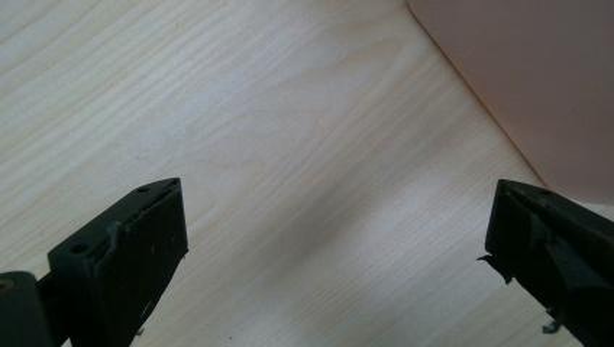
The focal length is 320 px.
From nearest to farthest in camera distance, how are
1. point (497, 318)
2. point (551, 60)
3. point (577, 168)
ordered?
1. point (551, 60)
2. point (577, 168)
3. point (497, 318)

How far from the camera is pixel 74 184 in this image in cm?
16.3

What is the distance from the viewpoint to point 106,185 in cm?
16.3

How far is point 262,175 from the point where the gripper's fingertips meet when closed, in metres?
0.059

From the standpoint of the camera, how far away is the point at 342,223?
0.528 ft

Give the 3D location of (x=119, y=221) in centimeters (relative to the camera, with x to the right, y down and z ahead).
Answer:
(-4.0, 1.0, 6.7)

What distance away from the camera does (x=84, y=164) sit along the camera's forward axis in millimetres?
163

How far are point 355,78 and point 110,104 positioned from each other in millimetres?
128

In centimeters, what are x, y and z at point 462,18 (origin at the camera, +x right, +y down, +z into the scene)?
(6.5, -6.5, 13.1)

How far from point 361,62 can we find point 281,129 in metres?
0.054

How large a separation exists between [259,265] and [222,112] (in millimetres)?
81

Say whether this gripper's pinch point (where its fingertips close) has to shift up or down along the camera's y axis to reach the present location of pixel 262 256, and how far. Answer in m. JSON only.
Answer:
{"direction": "down", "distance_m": 0.035}

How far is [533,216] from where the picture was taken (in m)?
0.074

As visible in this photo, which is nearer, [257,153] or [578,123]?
[578,123]

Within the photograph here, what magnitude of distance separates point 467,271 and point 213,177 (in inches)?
5.45

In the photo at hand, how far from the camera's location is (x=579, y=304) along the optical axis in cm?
6.3

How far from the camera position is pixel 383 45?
6.39 inches

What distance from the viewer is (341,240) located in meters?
0.161

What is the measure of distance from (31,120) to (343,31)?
17.1 centimetres

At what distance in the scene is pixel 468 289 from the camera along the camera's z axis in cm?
15.9

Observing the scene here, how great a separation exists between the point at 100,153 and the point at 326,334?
0.492ft

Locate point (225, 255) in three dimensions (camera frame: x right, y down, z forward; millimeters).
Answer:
(-42, 42, 162)

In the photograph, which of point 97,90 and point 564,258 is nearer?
point 564,258

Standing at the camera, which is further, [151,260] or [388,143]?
[388,143]

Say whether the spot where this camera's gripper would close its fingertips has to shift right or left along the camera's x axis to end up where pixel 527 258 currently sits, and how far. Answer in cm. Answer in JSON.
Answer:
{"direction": "right", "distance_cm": 4.5}

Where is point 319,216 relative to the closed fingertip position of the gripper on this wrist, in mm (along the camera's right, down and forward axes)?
(-3, 14, 48)

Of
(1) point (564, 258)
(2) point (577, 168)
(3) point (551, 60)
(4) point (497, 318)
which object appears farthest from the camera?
(4) point (497, 318)
